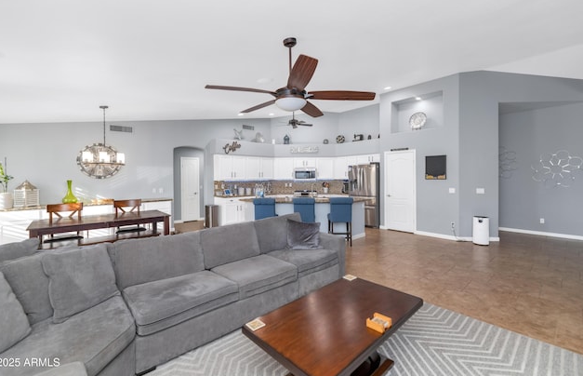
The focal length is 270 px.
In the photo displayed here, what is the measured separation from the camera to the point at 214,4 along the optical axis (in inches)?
112

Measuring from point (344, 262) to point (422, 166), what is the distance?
3974 millimetres

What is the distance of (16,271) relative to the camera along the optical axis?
187 cm

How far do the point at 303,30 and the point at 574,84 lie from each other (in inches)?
235

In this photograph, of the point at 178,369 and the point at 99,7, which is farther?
the point at 99,7

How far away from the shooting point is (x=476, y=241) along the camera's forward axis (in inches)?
219

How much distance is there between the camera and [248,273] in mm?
2742

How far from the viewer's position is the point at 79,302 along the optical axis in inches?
78.3

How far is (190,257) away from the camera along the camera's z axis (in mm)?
2831

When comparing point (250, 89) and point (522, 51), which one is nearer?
point (250, 89)

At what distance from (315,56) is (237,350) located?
4.08 metres

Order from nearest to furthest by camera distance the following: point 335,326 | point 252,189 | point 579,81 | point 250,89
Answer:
point 335,326 < point 250,89 < point 579,81 < point 252,189

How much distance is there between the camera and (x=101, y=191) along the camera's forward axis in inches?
289

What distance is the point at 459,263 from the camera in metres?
4.39

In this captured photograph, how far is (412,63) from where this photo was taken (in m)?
5.08

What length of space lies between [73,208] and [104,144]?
12.3 ft

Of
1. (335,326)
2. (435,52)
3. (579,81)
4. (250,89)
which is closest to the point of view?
(335,326)

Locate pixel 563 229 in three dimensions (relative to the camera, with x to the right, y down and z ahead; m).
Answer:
(5.98, 0.91, 6.03)

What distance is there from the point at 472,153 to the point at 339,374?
19.4 feet

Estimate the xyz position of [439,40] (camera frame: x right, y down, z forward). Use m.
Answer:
(2.26, -2.25, 4.19)

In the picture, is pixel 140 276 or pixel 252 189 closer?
pixel 140 276

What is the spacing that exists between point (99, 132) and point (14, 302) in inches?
272

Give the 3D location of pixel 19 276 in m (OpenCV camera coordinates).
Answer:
(-1.84, 0.60, 1.87)
